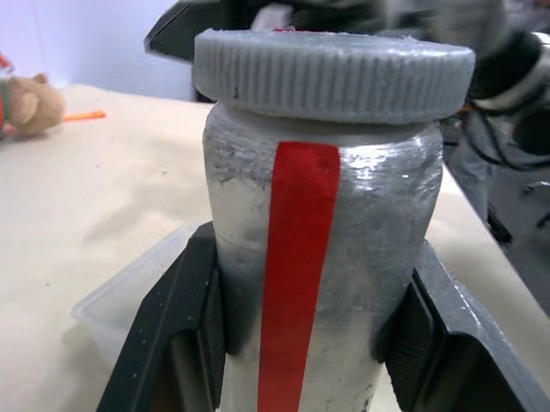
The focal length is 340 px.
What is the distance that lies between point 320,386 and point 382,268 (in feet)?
0.102

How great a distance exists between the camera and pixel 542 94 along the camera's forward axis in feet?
0.829

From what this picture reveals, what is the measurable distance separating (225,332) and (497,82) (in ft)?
0.932

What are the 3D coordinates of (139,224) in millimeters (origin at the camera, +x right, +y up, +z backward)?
(-124, -16, -309)

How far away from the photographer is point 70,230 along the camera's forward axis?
11.58 inches

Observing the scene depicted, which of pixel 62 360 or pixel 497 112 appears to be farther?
pixel 497 112

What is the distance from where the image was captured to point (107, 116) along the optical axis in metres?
0.564

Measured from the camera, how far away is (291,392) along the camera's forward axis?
7.2cm

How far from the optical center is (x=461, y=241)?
1.085 ft

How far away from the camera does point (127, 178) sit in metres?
0.382

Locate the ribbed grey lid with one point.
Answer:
[333, 73]

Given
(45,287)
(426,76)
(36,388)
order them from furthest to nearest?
(45,287) > (36,388) > (426,76)

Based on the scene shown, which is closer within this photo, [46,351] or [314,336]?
[314,336]

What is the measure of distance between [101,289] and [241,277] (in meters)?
0.205

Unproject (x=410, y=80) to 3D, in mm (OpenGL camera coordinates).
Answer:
(21, 20, -53)

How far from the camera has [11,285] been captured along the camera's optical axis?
0.758ft

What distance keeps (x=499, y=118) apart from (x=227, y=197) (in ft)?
1.002

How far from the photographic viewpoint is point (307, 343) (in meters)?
0.066

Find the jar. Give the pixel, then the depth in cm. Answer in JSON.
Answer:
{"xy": [322, 257], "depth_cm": 5.8}
